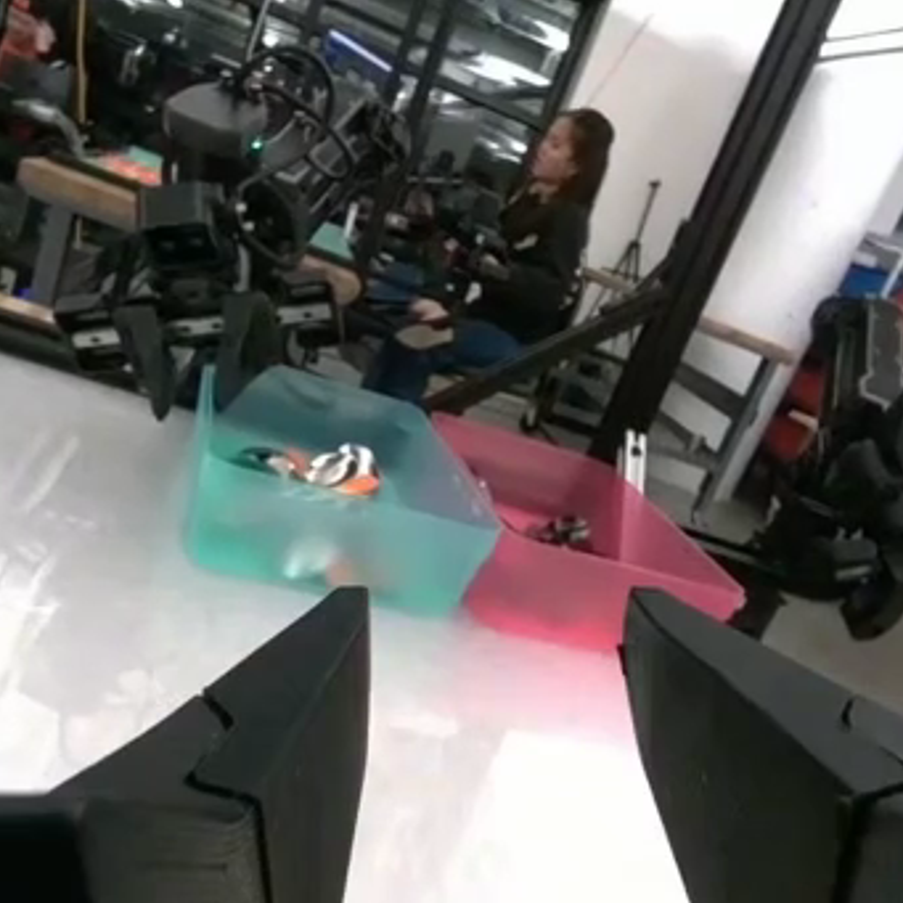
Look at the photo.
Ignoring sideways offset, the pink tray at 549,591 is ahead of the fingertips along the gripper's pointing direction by 395 mm.
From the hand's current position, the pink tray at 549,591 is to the right.
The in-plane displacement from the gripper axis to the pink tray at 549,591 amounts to 71 mm right and 201 mm down.
